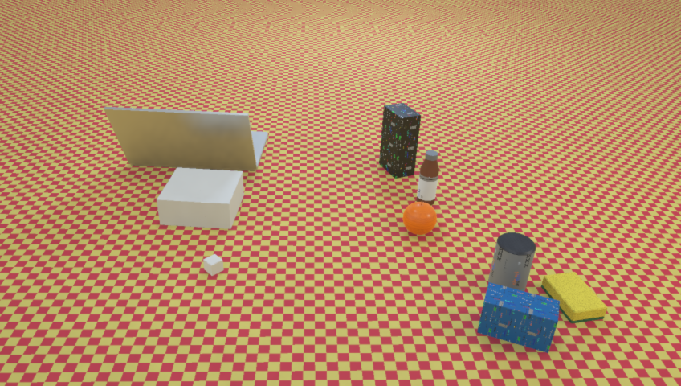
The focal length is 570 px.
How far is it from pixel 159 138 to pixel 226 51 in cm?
112.8

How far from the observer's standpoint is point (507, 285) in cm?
111.1

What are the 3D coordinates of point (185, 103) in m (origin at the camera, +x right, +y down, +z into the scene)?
(-0.527, -0.305, 1.929)

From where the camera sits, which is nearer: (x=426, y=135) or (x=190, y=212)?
(x=190, y=212)

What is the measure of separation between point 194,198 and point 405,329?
55.9 cm

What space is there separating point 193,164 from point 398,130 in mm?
553

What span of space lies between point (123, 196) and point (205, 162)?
8.96 inches

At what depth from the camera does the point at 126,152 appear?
148.9 centimetres

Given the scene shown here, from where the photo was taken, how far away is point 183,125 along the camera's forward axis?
1.393m

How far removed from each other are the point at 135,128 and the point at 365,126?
28.45 inches

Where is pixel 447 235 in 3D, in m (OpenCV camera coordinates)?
(0.247, 0.097, 1.306)

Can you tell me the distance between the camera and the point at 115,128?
1.410m

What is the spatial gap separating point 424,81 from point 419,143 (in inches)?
22.55

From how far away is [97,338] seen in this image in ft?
3.247

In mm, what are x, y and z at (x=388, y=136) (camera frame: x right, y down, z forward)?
(128, -152, 1517)

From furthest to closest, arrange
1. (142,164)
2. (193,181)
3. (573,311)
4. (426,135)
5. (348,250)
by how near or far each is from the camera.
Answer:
(426,135) → (142,164) → (193,181) → (348,250) → (573,311)

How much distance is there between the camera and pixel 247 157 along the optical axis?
1.485m

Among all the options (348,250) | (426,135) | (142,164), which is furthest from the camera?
(426,135)

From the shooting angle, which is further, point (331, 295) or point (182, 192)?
point (182, 192)

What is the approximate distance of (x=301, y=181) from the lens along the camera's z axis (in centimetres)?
149.6

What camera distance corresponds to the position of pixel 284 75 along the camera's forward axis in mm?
2208

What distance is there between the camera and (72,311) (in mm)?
1044
